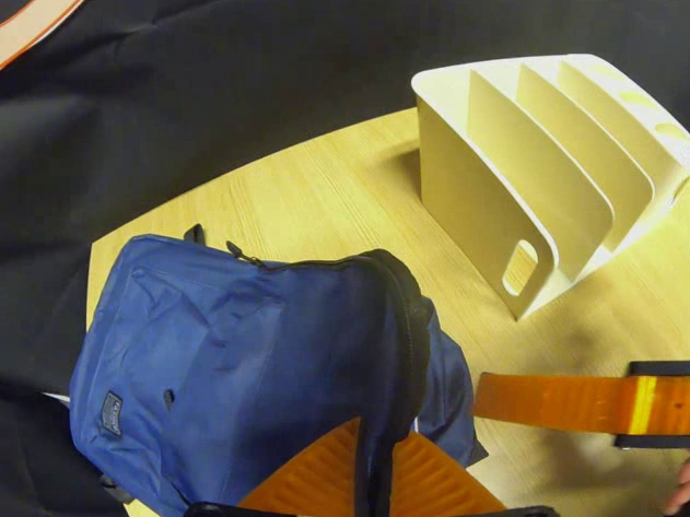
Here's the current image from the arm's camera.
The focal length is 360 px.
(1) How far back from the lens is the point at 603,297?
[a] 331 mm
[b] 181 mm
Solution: [a]
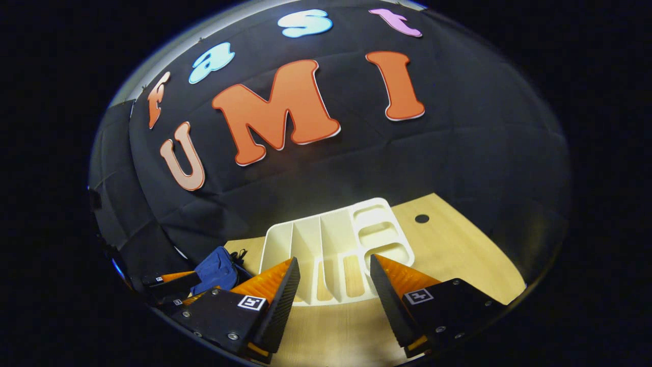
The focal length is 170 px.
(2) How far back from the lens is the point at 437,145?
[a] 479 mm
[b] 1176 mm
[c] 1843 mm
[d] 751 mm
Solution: [a]
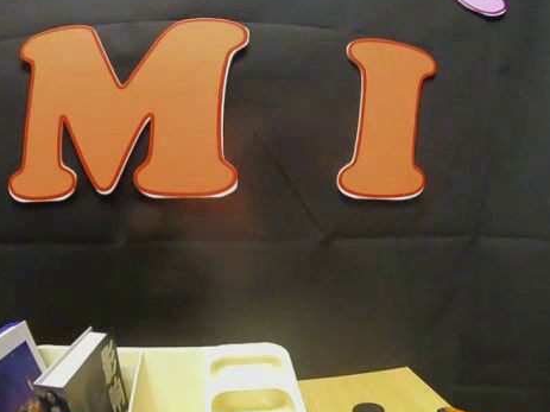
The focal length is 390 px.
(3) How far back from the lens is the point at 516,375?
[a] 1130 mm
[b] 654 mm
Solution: [b]
